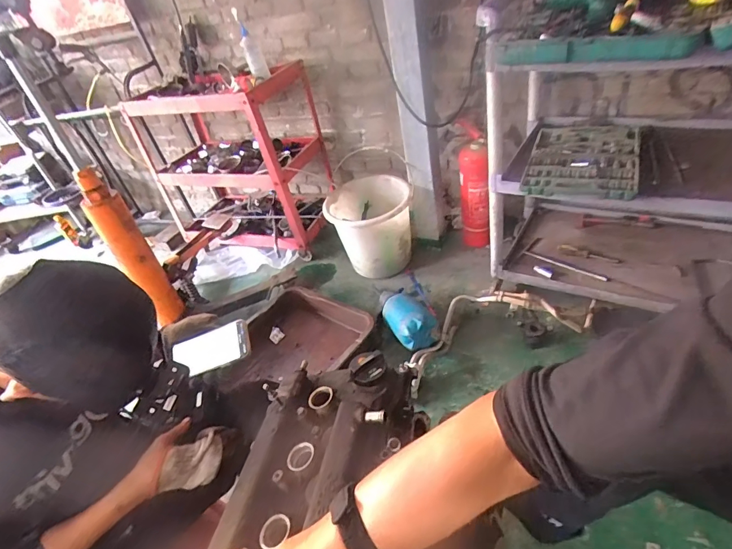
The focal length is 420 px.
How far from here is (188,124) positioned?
72.21 inches

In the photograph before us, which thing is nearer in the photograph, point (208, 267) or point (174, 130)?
point (208, 267)

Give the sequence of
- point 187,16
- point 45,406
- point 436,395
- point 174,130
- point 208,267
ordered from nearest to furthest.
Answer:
point 45,406
point 436,395
point 187,16
point 208,267
point 174,130

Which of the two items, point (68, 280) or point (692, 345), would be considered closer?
point (692, 345)

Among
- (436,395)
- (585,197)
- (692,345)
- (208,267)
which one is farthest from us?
(208,267)

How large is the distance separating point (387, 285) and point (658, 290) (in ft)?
2.790

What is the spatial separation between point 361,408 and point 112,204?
1.091 metres

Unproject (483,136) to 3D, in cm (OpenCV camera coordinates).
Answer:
(39.4, -46.0, 142.0)

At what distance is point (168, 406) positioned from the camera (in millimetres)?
779

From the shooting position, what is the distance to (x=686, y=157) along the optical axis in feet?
3.696

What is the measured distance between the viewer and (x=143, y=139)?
173.2cm

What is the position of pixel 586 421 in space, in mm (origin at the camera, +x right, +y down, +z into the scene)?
(130, 87, 250)

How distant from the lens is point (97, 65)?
5.742 feet

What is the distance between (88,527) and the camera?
0.622 meters

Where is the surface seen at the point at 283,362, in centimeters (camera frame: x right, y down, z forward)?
(-29.2, 31.4, 150.7)

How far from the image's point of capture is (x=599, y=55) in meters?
0.785

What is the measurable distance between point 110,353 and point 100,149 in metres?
1.838

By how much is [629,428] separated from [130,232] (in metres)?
1.427

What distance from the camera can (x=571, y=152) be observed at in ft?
3.968

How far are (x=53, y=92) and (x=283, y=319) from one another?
5.025 feet

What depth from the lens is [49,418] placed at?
26.64 inches

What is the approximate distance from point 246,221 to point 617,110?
1446mm

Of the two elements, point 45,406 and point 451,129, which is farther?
point 451,129
